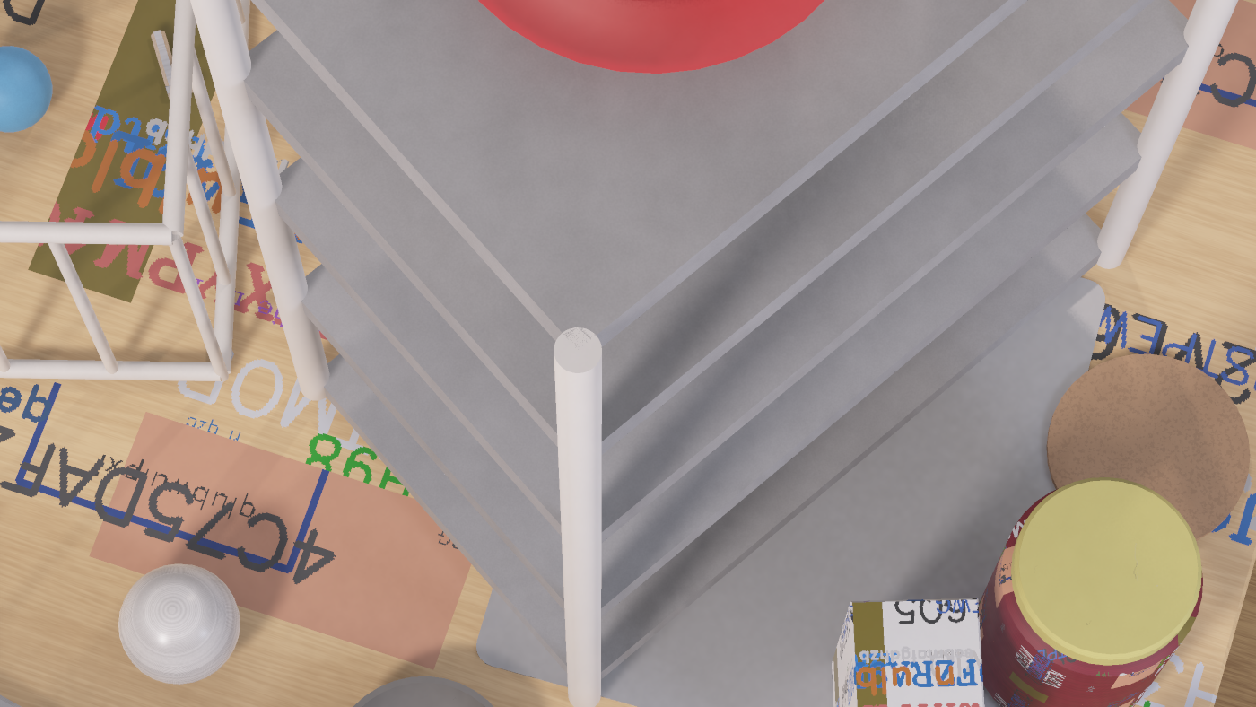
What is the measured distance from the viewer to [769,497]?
1639 mm

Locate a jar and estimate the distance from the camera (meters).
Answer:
(1089,597), 1.485 meters

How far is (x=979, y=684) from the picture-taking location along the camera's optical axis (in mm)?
1497

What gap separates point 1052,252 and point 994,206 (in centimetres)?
27.7

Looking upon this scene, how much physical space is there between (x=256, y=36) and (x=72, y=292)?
234mm

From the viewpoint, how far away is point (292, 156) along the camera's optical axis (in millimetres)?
1709

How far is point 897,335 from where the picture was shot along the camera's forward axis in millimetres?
1528

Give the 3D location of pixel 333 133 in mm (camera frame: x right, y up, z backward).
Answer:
(-110, 82, -1275)

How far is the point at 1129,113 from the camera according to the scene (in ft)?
5.643

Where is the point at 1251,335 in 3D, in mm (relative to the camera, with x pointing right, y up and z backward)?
(308, 9, -1685)

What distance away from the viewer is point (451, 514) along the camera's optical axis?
163.5 centimetres

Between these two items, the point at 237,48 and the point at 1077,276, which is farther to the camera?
the point at 1077,276

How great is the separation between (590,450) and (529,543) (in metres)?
0.300

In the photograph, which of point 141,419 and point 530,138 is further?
point 141,419

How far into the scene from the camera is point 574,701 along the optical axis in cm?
161.2

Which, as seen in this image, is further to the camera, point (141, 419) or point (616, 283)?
point (141, 419)

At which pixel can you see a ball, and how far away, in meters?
[178,624], 1.579 meters

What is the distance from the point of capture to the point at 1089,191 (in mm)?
1549

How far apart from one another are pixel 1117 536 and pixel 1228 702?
880 millimetres
